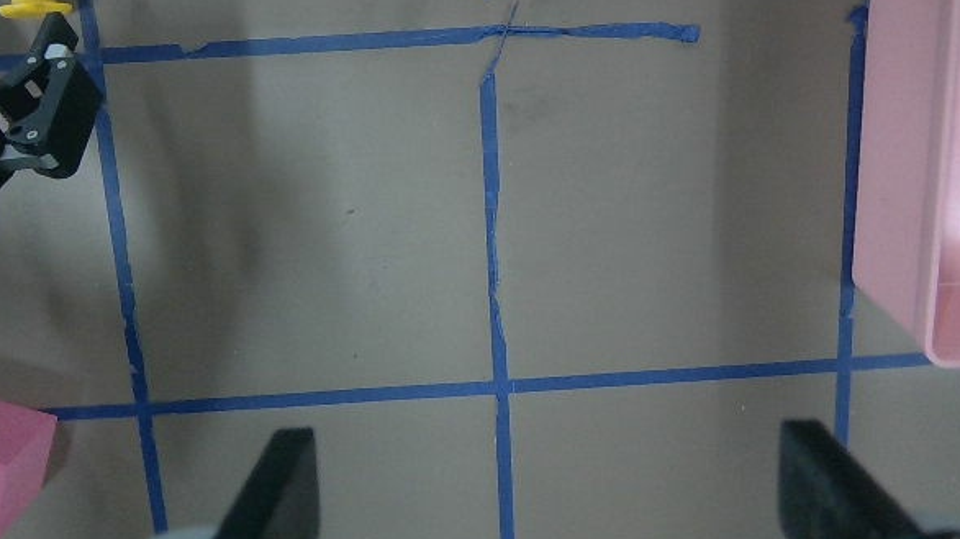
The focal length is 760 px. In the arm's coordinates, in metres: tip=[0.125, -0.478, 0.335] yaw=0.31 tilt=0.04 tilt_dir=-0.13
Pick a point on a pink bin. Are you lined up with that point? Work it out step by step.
Pink bin: at (932, 177)
Going straight down, the gripper lands at: (493, 196)
Offset right in the picture ≈ 0.230 m
Offset up in the picture ≈ 0.019 m
Picture right, in the arm's axes = (cos(yaw), sin(yaw)) = (cos(0.31), sin(0.31)) = (0.952, 0.305)
Picture up, in the arm's axes = (-sin(yaw), cos(yaw)) = (-0.305, 0.952)
Move = offset right × picture right + offset up × picture up = 0.230 × (0.952, 0.305) + 0.019 × (-0.305, 0.952) = (0.213, 0.088) m
Goal = tip + move = (0.125, -0.478) + (0.213, 0.088) = (0.338, -0.390) m
Distance to move = √(0.213² + 0.088²) = 0.230 m
Lined up (within 0.02 m)? 0.230 ≥ 0.02, so no
